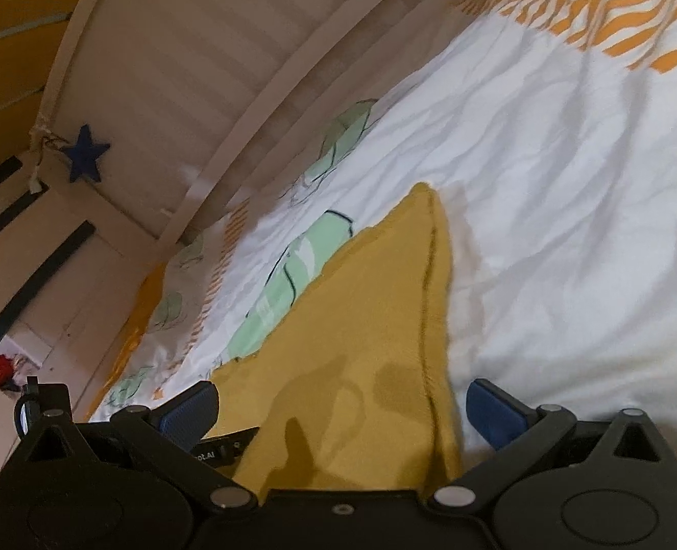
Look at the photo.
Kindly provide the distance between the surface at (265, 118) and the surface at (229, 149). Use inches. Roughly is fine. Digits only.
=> 6
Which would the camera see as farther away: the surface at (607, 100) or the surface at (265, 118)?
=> surface at (265, 118)
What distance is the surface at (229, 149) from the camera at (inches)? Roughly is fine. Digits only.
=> 44
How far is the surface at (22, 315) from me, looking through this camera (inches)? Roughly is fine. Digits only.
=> 36
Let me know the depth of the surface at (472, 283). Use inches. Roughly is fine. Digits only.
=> 6
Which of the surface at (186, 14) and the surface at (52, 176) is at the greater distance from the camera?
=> surface at (52, 176)
